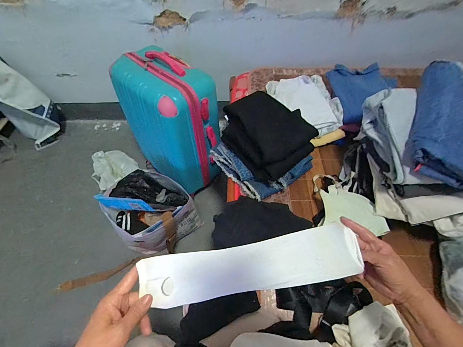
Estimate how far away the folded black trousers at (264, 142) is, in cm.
68.7
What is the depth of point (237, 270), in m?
0.352
